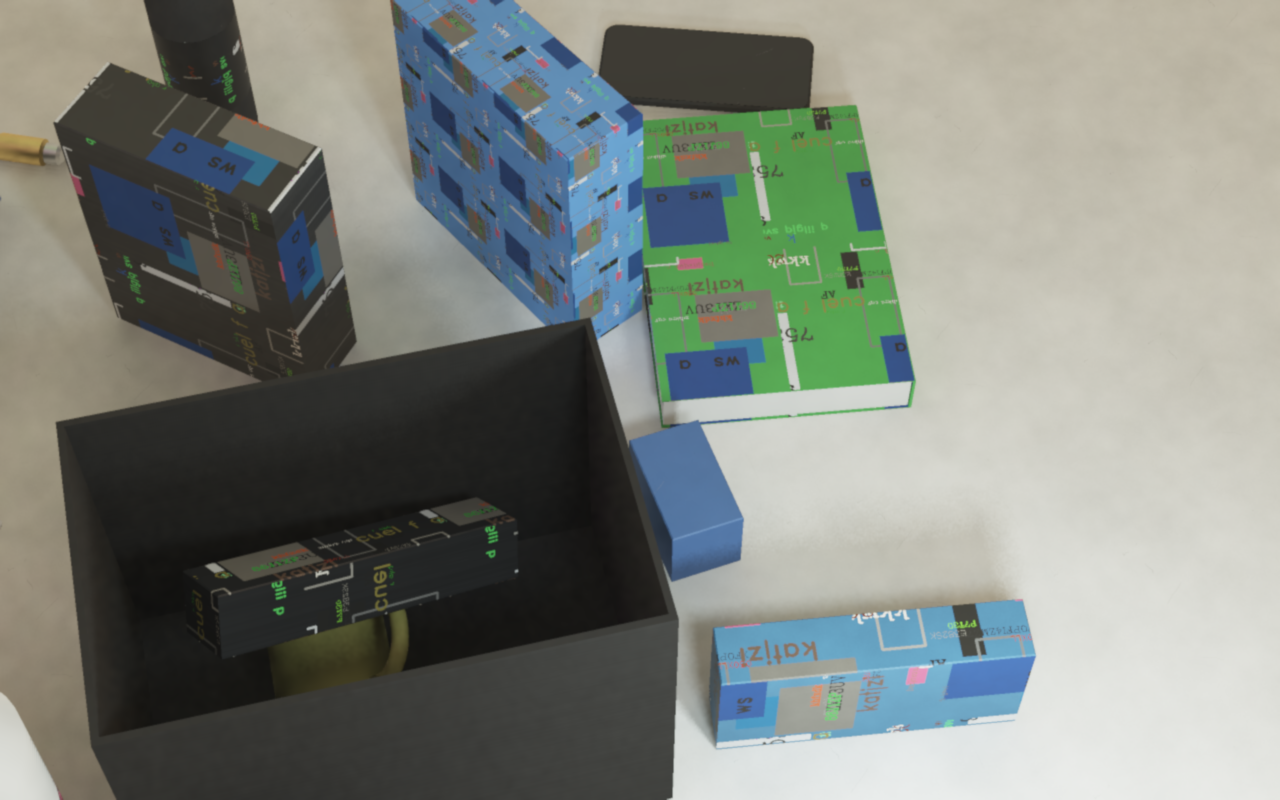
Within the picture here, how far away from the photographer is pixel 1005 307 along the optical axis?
4.876 feet

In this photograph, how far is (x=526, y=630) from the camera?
1.34 metres

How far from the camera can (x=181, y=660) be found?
1.32 meters

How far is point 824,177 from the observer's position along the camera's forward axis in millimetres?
1513

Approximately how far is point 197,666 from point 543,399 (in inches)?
11.11

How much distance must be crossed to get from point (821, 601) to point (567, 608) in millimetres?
161

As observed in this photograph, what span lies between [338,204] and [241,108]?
100 millimetres

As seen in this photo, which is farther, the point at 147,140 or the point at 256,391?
the point at 147,140

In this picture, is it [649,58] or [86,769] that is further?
[649,58]

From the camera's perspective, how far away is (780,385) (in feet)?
4.62

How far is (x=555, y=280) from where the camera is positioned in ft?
4.65

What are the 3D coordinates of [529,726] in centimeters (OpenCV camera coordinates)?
(-6.0, 17.6, 115.2)

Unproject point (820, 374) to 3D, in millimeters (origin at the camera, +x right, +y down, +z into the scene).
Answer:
(120, -17, 1414)

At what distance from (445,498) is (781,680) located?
24.1 cm

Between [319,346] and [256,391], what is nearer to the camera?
[256,391]

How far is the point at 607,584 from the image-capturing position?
4.447 ft

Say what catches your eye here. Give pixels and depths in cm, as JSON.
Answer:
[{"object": "phone", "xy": [707, 69], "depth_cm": 160.4}, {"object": "box", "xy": [869, 673], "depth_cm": 123.0}]

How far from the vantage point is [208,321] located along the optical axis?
4.654ft
